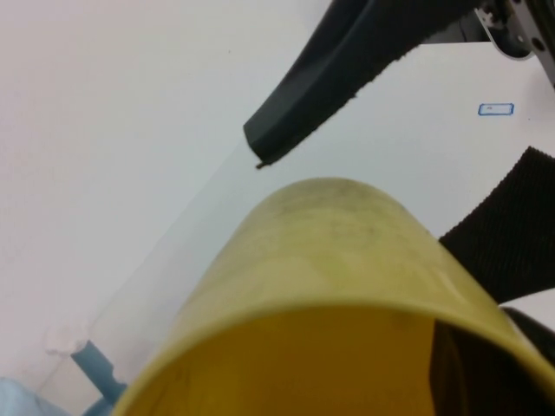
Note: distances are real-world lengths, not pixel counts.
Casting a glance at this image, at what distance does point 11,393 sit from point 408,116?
56.0cm

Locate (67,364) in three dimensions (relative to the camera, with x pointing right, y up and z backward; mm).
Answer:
(-212, -151, -530)

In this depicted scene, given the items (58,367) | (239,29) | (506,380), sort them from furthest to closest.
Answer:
1. (239,29)
2. (58,367)
3. (506,380)

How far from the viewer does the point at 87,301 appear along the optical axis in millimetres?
595

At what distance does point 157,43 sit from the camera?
0.618 metres

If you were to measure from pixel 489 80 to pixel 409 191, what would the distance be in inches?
10.01

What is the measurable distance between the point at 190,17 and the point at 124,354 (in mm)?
404

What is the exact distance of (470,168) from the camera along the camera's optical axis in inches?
23.40

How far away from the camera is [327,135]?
73.2cm

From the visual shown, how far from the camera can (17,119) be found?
49.8 cm

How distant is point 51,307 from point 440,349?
0.530m

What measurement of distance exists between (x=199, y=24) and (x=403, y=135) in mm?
294

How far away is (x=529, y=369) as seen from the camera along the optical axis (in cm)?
9.4

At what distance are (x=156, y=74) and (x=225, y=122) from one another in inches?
5.57

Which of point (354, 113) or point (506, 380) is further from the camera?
point (354, 113)

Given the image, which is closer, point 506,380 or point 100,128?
point 506,380

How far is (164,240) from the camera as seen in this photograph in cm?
65.2

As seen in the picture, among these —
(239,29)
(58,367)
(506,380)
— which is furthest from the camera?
(239,29)

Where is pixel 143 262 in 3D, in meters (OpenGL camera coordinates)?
(-0.163, -0.059, -0.634)

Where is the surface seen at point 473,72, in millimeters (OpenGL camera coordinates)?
(277, 201, -757)

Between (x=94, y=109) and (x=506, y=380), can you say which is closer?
(x=506, y=380)

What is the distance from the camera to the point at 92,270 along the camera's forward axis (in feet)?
1.953

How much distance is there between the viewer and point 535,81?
69.6cm
